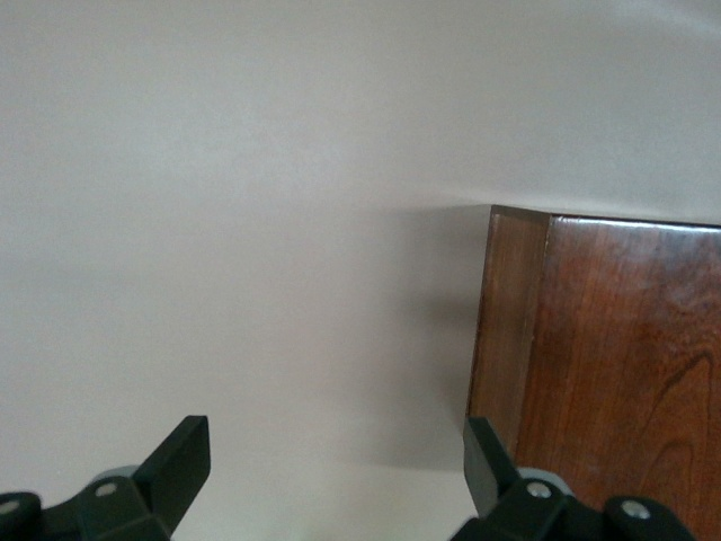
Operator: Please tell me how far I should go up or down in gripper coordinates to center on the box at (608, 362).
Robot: 39 mm down
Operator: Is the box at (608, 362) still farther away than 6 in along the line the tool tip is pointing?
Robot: yes
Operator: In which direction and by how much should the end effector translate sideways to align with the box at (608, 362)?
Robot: 236 mm right
